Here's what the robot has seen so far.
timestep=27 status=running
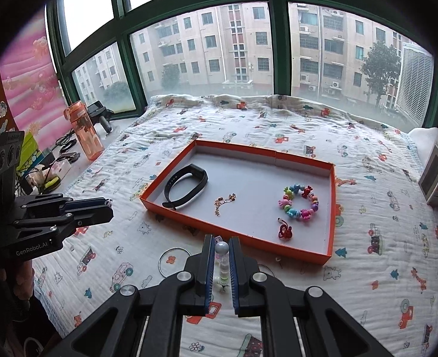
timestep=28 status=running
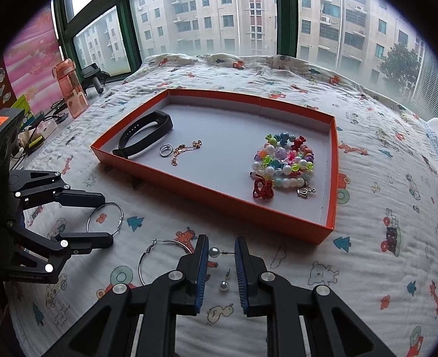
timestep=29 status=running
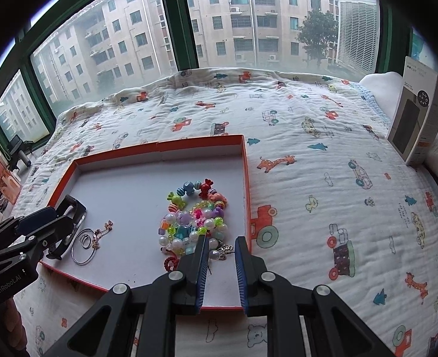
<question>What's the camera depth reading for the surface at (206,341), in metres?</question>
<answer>0.101</answer>
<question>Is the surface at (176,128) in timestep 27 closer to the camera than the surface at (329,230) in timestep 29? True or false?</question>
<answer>False.</answer>
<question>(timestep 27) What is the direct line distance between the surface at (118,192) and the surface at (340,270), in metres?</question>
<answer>0.427</answer>
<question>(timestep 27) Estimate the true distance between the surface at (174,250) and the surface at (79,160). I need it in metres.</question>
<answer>0.618</answer>
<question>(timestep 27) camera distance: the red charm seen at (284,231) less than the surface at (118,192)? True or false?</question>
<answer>True.</answer>
